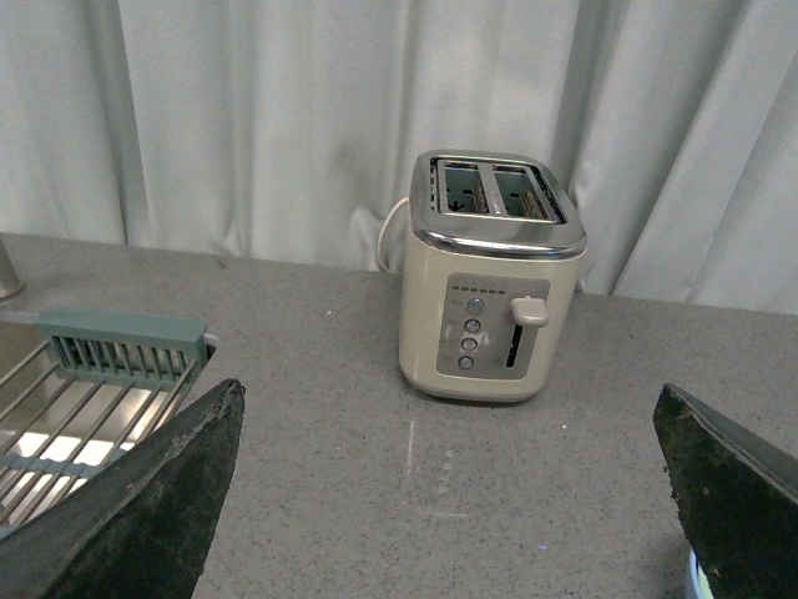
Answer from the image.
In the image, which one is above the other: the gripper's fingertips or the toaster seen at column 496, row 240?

The toaster seen at column 496, row 240 appears above the gripper's fingertips in the image.

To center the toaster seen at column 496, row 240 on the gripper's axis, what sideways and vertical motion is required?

Move the gripper 0.068m right and 0.085m down.

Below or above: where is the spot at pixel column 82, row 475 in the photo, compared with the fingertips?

In the photo, the spot at pixel column 82, row 475 is below the fingertips.

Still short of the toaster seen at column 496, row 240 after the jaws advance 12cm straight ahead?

yep

